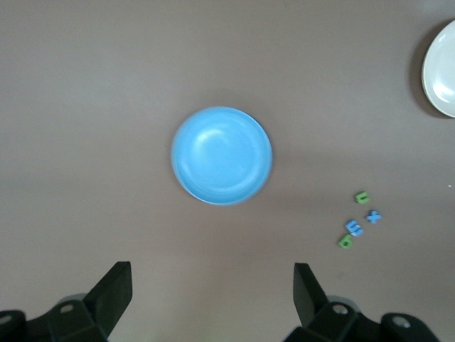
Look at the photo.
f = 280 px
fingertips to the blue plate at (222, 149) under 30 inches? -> yes
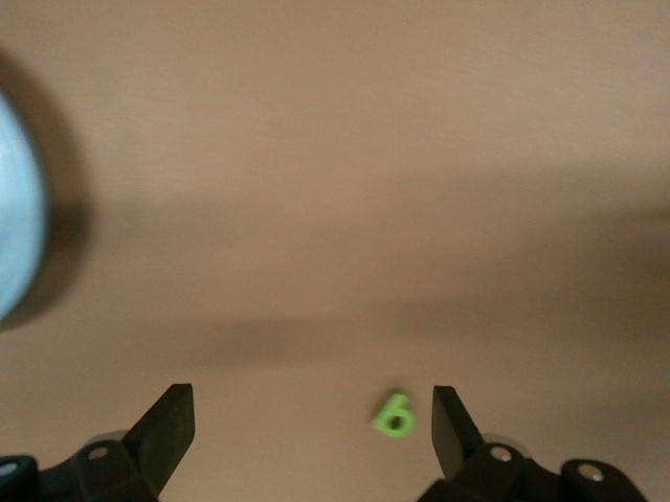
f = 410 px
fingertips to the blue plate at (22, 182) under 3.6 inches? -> no
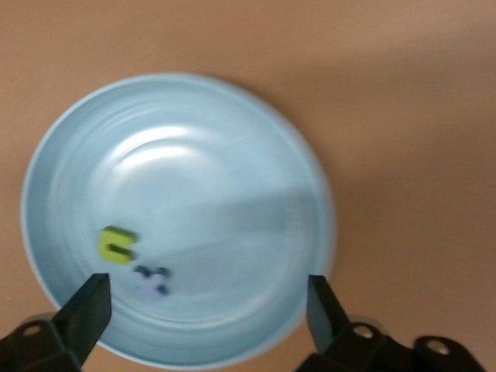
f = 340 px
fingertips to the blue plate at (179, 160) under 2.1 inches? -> no
